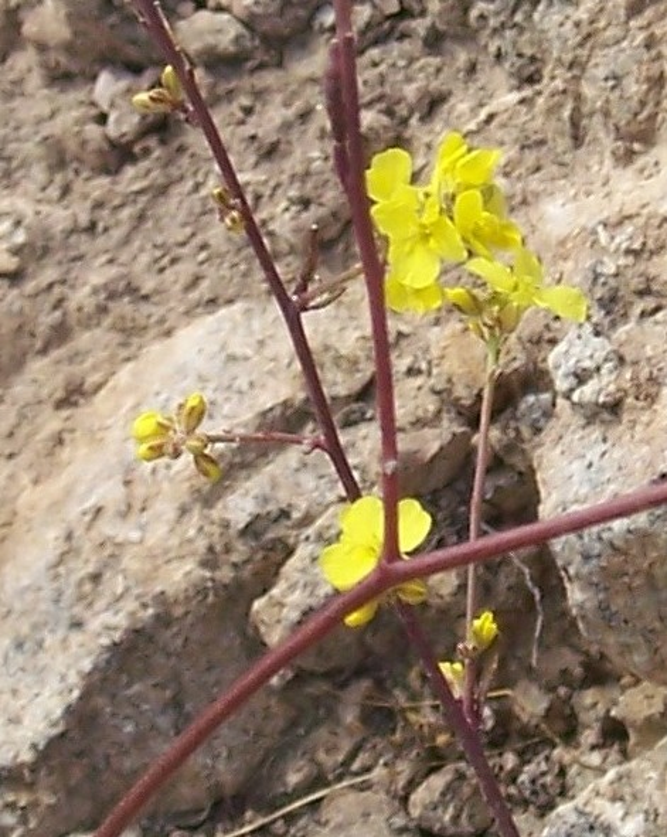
the yellow flower at x=370, y=550 est. width: 1.4 centimetres.
object length the flower cluster at x=458, y=240: 2.7 centimetres.
the branching stem at x=477, y=531 max extent: 4.4 centimetres.
